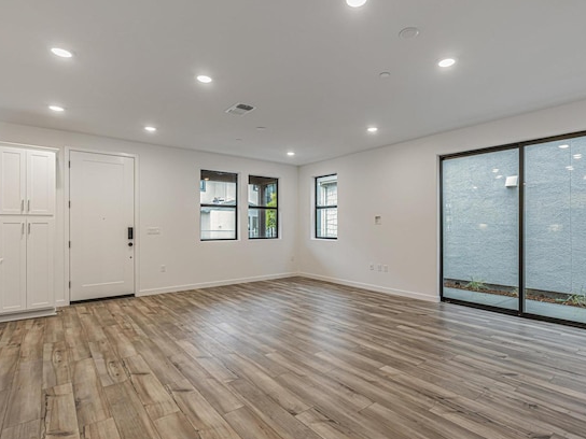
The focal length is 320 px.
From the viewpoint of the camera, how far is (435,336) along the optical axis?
351cm

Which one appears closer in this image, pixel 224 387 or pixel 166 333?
pixel 224 387

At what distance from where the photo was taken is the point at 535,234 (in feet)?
13.4

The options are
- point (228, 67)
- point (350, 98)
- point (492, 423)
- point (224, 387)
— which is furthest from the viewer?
point (350, 98)

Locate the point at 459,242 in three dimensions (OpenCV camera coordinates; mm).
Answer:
(2660, 368, 4973)

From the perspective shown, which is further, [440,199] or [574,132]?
[440,199]

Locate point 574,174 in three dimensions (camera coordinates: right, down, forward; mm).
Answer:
(3497, -555, 3774)

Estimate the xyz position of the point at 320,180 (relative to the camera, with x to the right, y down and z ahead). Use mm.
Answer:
(672, -936, 7627)

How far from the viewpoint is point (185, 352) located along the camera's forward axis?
326cm

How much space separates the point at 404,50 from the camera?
264 centimetres

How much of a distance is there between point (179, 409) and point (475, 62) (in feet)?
12.1

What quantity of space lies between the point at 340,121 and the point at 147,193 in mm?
3764

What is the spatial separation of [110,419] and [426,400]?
2117mm

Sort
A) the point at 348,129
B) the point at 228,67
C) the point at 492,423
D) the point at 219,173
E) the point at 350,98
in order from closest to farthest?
the point at 492,423 < the point at 228,67 < the point at 350,98 < the point at 348,129 < the point at 219,173

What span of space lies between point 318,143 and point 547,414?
4.81 meters

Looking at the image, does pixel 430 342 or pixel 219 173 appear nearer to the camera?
pixel 430 342

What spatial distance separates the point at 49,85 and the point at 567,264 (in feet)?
20.7

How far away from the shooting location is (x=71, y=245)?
211 inches

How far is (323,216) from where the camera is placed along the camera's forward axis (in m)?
7.53

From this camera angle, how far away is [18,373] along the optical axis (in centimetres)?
288

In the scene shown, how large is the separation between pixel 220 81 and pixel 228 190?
393cm

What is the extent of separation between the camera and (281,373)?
2729 millimetres

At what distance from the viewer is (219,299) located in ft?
18.3
